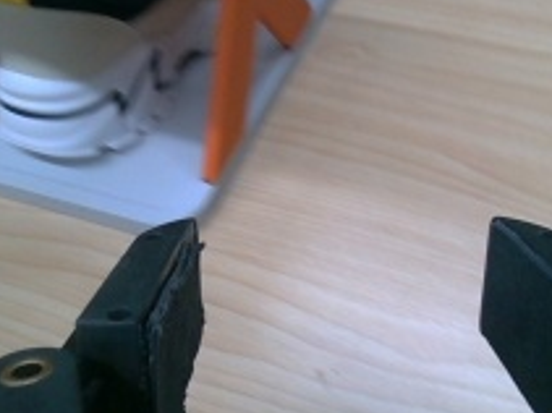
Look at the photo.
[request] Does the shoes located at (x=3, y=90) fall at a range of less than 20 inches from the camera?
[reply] Yep.
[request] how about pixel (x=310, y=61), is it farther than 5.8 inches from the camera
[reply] Yep.
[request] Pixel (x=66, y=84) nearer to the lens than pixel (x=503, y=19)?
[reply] Yep.
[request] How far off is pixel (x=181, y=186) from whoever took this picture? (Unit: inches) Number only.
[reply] 10.9
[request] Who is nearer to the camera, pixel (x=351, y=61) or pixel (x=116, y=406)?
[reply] pixel (x=116, y=406)
